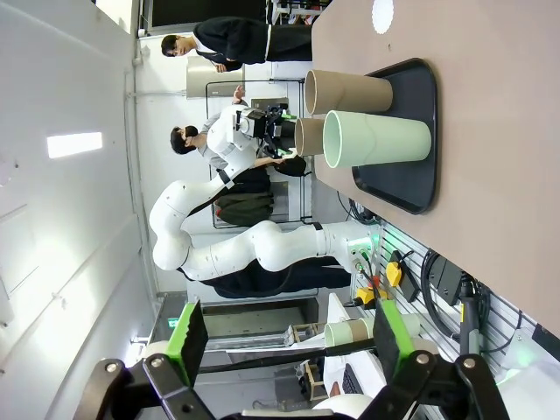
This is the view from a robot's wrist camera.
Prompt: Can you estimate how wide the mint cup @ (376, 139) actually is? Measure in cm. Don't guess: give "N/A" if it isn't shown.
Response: 7.2 centimeters

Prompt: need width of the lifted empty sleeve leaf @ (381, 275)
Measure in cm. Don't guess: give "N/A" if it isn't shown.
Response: N/A

